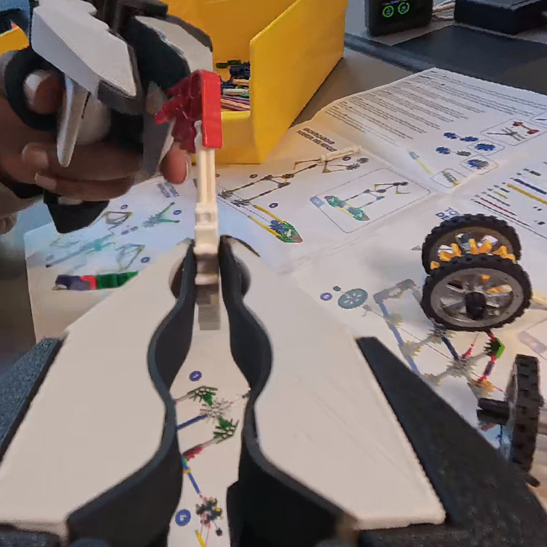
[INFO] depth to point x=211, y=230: 13 cm
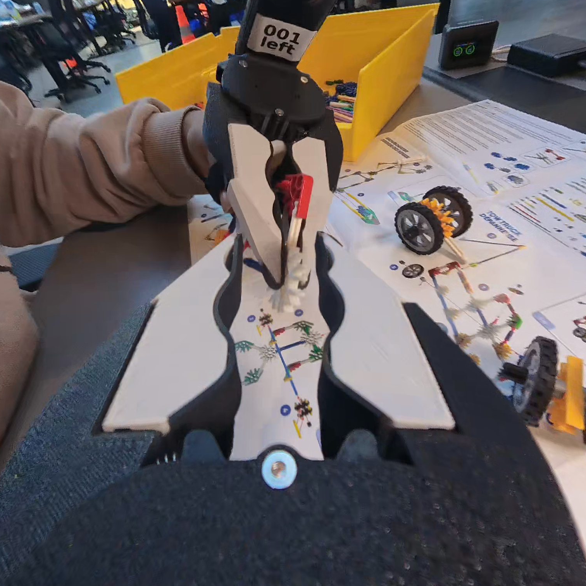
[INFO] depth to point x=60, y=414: 6 cm
